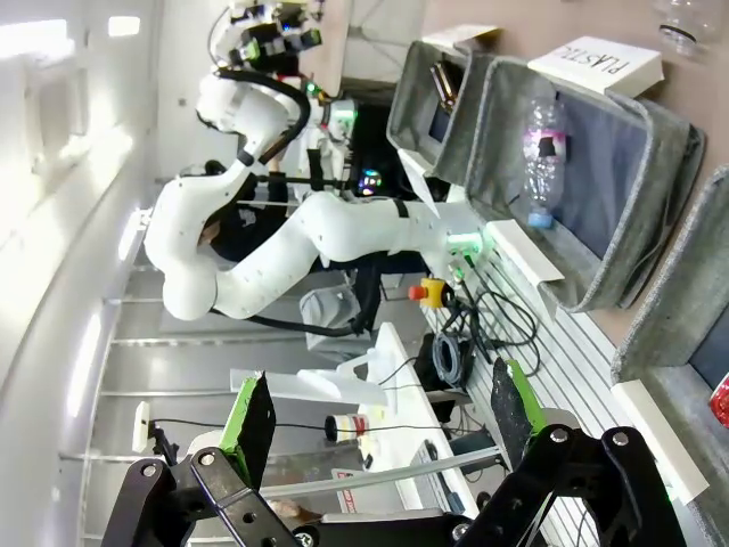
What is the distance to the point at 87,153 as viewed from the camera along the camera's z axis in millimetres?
2864

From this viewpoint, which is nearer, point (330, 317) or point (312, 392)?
point (312, 392)

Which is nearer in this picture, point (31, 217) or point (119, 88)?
point (31, 217)

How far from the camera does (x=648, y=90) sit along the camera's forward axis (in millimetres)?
341

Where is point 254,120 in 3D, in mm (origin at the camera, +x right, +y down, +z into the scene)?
(-224, -313, 743)

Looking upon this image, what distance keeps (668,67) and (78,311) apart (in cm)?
363.4

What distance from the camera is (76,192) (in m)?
2.726

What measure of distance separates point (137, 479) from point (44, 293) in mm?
3120

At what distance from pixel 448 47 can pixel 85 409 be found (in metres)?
3.371

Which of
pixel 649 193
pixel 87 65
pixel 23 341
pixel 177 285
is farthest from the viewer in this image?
pixel 87 65

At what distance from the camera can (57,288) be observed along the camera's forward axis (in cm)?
244.3

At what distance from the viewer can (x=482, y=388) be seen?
933 millimetres

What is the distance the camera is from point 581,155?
0.458 metres

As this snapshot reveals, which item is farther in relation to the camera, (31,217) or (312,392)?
(31,217)

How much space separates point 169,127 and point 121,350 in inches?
116.45

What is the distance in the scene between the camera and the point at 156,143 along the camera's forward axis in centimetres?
467.6

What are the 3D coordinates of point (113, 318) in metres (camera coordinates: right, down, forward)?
(-2.394, 0.348, 3.336)

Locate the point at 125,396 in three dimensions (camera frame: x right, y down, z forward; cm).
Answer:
(-199.4, 93.8, 288.3)

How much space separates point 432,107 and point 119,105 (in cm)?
405.3

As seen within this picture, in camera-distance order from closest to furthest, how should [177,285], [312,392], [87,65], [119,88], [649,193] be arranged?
[649,193]
[177,285]
[312,392]
[87,65]
[119,88]

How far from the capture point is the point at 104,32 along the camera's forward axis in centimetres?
279.2

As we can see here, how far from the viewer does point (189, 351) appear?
347.3 centimetres

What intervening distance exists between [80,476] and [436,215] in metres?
2.982
